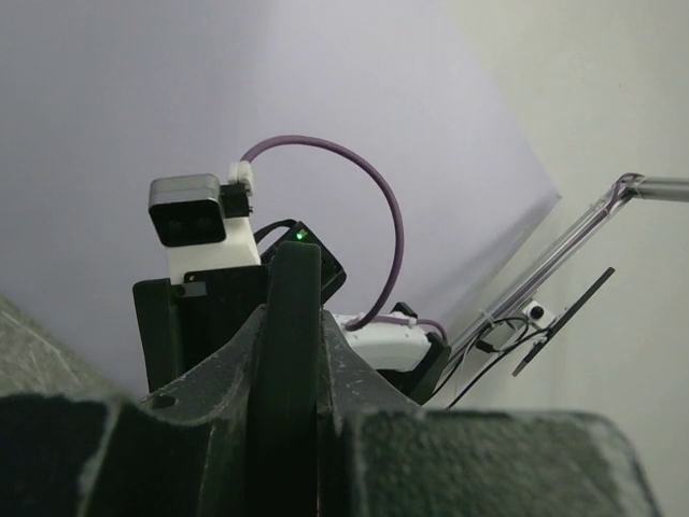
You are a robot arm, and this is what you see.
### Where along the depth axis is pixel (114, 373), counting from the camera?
Approximately 779 millimetres.

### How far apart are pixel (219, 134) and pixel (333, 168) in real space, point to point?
Approximately 204 millimetres.

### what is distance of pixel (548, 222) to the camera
Approximately 1054 millimetres.

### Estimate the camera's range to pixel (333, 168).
Approximately 824 millimetres.

